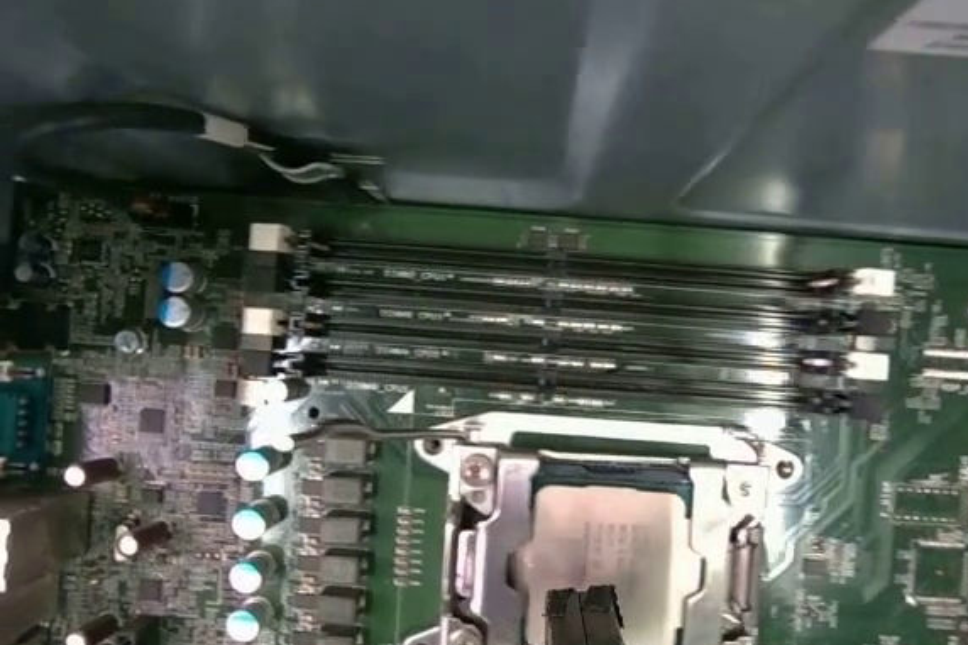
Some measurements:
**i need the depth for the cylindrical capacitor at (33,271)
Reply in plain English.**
The distance between the lens and the cylindrical capacitor at (33,271) is 173 mm.

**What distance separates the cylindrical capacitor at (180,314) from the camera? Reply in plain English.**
The estimated depth of the cylindrical capacitor at (180,314) from the camera is 170 mm.

